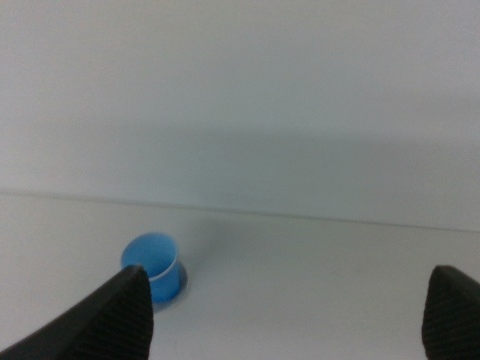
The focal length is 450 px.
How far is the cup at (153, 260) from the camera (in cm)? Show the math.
Actual size ≈ 9.1 cm
Edges: (135, 239), (179, 289)
Apparent size = √((179 - 135)² + (289 - 239)²) = 67 px
Distance from the camera = focal length × actual size / apparent size = 450 × 9.1 / 67 = 61.1 cm
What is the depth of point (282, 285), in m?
0.633
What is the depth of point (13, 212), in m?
0.748
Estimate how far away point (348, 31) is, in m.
0.471
